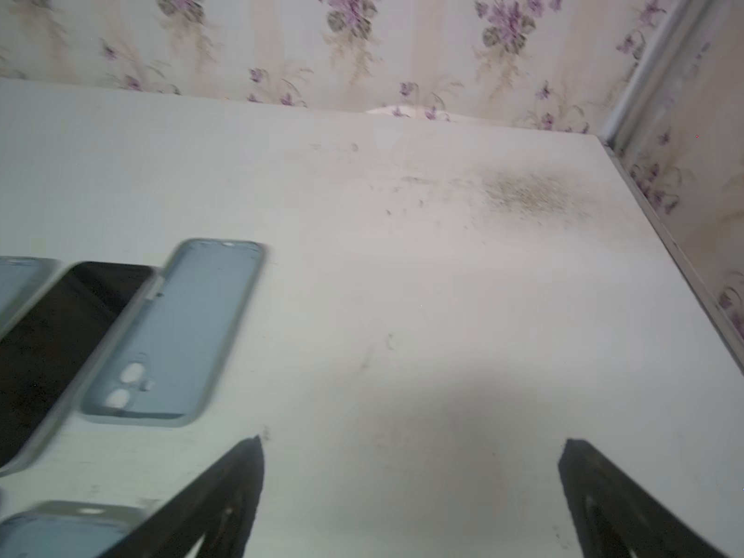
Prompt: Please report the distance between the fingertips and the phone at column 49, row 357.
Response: 27.4 centimetres.

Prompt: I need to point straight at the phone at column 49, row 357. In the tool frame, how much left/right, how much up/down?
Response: Left 24.5 centimetres, down 5.6 centimetres.

